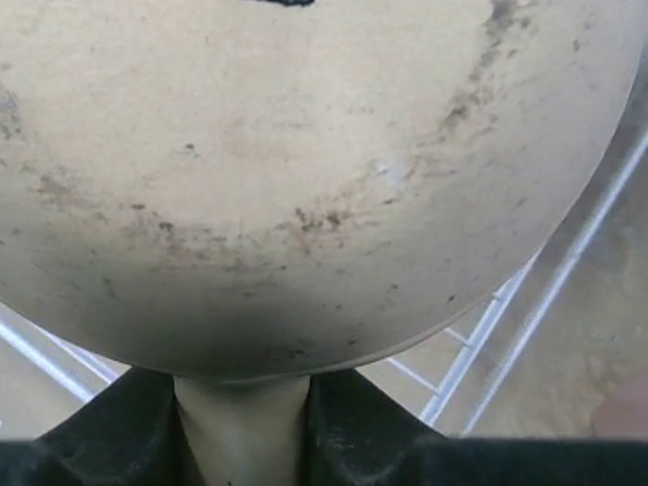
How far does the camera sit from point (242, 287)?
2.67 inches

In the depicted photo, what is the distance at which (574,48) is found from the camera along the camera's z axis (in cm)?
6.9

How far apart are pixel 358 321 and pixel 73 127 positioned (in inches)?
1.38

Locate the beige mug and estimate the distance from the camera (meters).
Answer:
[238, 76], 0.061 meters

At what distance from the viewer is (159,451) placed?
0.07 meters

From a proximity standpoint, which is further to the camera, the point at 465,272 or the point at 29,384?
the point at 29,384

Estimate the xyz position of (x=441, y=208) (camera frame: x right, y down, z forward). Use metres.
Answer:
(0.011, -0.003, 0.069)

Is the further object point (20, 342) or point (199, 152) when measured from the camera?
point (20, 342)

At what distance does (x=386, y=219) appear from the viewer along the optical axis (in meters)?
0.07

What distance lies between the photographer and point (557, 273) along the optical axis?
0.38 m

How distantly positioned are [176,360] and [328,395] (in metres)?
0.03

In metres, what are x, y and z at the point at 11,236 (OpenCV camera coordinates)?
(-0.031, -0.001, 0.066)

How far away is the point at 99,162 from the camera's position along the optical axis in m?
0.06

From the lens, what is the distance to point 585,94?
0.07 meters

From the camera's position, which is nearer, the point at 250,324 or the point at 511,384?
the point at 250,324

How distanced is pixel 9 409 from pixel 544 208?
1.150 ft

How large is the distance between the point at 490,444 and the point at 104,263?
4.3 centimetres

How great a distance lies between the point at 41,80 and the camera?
6.0 centimetres
